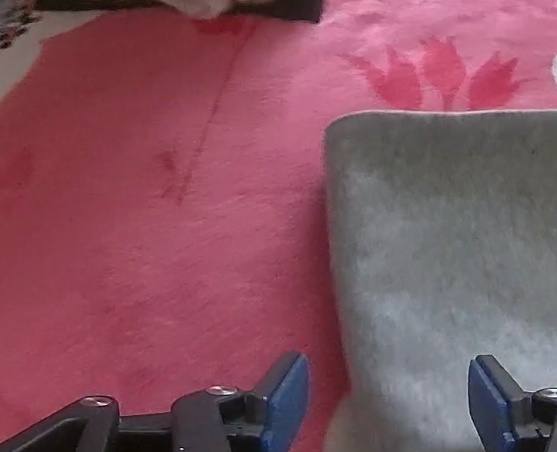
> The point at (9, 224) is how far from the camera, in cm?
28.9 cm.
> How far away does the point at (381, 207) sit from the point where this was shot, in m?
0.269 m.
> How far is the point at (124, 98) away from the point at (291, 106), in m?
0.106 m.
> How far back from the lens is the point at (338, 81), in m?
0.368 m.
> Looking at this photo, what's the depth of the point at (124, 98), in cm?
34.9 cm.
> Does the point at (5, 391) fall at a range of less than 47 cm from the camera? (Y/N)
Y.
